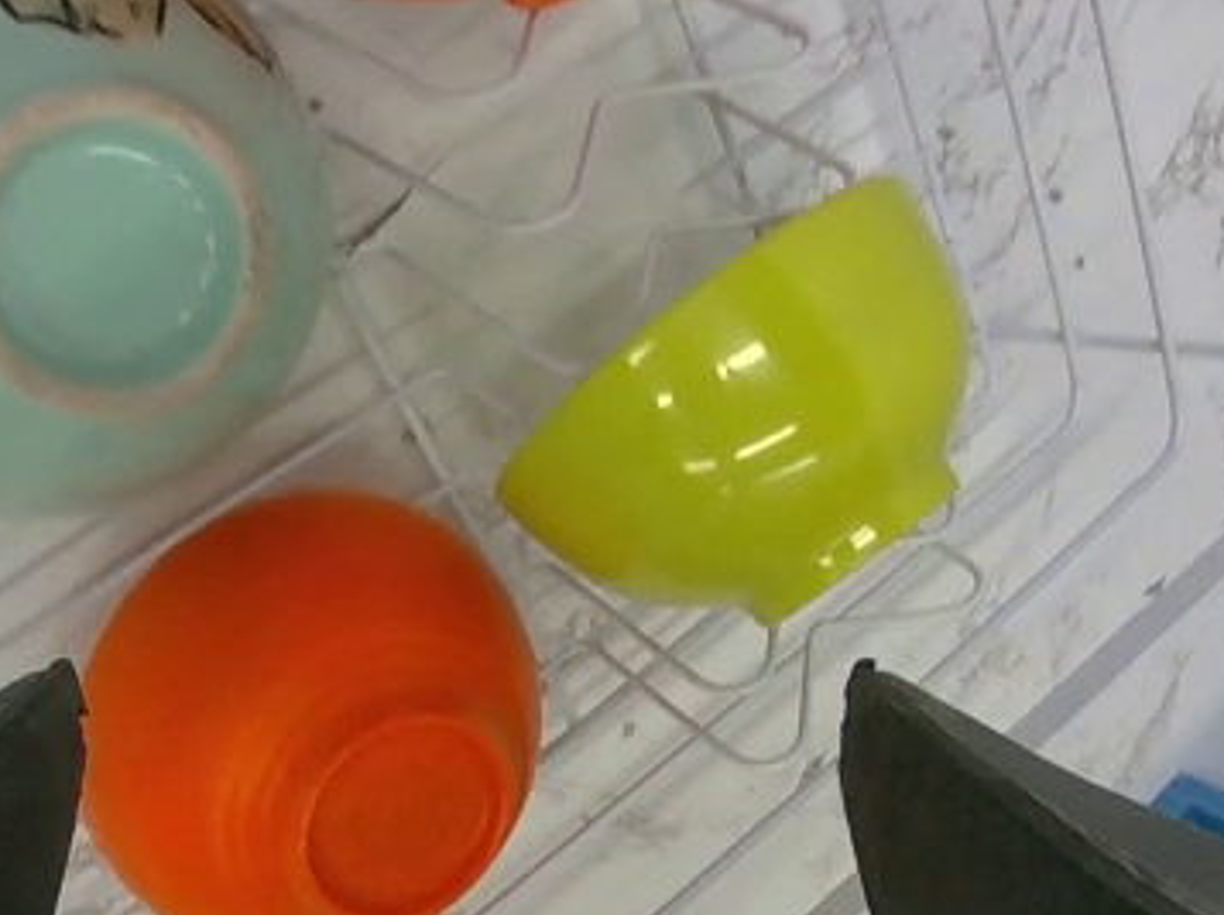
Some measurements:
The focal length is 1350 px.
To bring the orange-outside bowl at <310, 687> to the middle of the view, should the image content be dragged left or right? Right.
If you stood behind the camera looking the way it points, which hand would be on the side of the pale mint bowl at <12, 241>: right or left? Left.
